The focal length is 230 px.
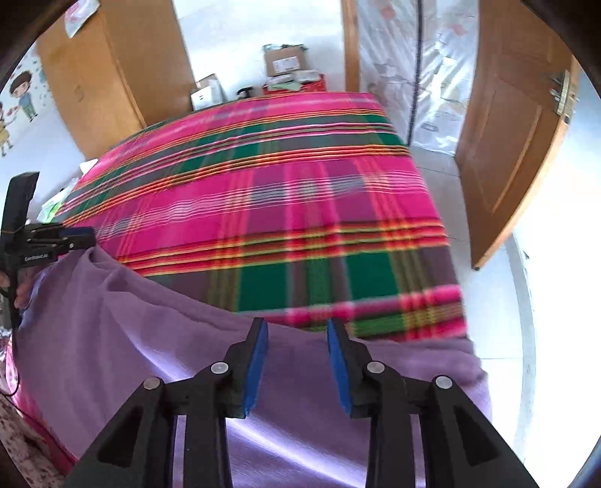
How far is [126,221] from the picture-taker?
24.0 cm

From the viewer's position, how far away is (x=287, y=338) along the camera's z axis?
0.436 ft

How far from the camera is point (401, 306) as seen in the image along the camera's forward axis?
14.7 centimetres

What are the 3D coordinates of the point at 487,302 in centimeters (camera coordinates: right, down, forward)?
(86.2, 18.1, 77.8)

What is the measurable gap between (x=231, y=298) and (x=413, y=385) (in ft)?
0.44

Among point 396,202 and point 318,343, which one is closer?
point 318,343

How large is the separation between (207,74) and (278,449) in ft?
5.60

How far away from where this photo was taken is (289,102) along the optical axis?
0.38 meters

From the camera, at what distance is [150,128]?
0.46 m

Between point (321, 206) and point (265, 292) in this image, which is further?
point (321, 206)

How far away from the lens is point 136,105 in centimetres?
72.7

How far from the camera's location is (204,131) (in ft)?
1.15

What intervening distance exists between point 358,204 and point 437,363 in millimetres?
147

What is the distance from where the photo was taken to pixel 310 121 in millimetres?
312

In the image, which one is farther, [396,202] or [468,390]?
[396,202]

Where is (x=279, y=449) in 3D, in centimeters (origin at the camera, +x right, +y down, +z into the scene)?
(-1.0, 9.7, 9.1)

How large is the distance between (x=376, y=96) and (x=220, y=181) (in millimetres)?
1547
